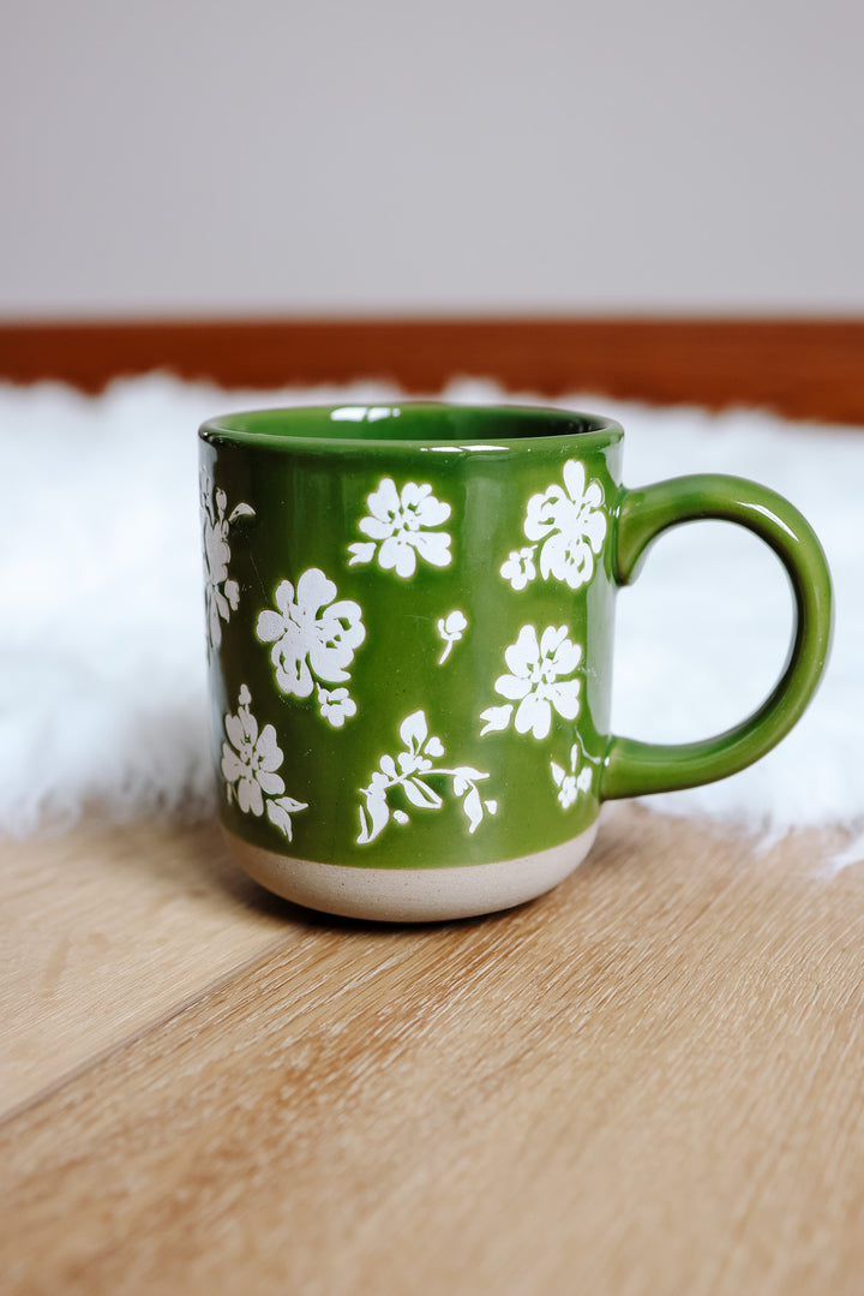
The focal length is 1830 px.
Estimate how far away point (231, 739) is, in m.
0.370
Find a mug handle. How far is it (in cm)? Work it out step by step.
Pixel: (802, 652)
Opposite edges: (703, 782), (743, 478)
Span in pixels = √((743 − 703)² + (782 − 478)²) = 307 px
Real span ≈ 6.2 cm
Depth = focal length × real span ÷ span in pixels = 1830 × 6.2 ÷ 307 = 37.0 cm
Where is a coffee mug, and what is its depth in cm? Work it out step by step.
Pixel: (443, 645)
Opposite edges: (215, 718), (811, 531)
Span in pixels = √((811 − 215)² + (718 − 531)²) = 625 px
Real span ≈ 12.2 cm
Depth = focal length × real span ÷ span in pixels = 1830 × 12.2 ÷ 625 = 35.7 cm
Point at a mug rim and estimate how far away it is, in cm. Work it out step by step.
Pixel: (385, 412)
Opposite edges: (198, 431), (622, 428)
Span in pixels = √((622 − 198)² + (431 − 428)²) = 424 px
Real span ≈ 9.1 cm
Depth = focal length × real span ÷ span in pixels = 1830 × 9.1 ÷ 424 = 39.3 cm
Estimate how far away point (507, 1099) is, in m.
0.309
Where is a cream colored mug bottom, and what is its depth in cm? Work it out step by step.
Pixel: (412, 883)
Opposite edges: (262, 885), (581, 862)
Span in pixels = √((581 − 262)² + (885 − 862)²) = 320 px
Real span ≈ 6.3 cm
Depth = focal length × real span ÷ span in pixels = 1830 × 6.3 ÷ 320 = 36.0 cm
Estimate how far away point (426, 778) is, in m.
0.353
